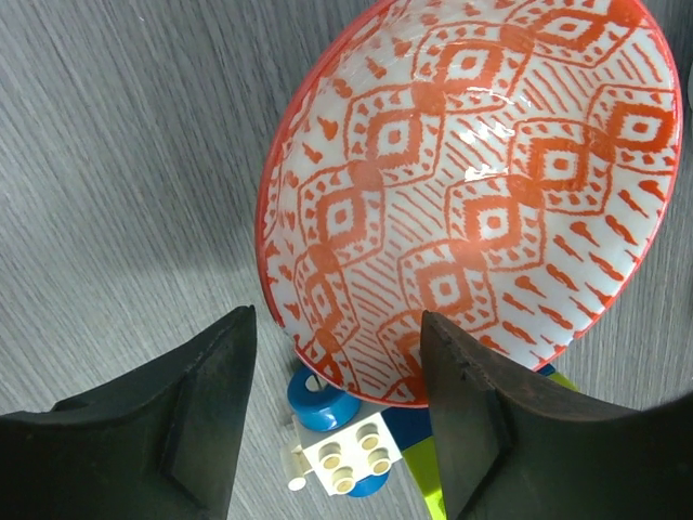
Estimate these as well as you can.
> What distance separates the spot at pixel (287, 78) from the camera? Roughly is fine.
Roughly 0.14 m from the viewpoint.
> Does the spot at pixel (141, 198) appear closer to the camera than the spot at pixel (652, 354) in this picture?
yes
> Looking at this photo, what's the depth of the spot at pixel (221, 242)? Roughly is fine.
It's roughly 0.16 m from the lens.
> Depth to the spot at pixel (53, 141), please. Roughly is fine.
Close to 0.13 m.
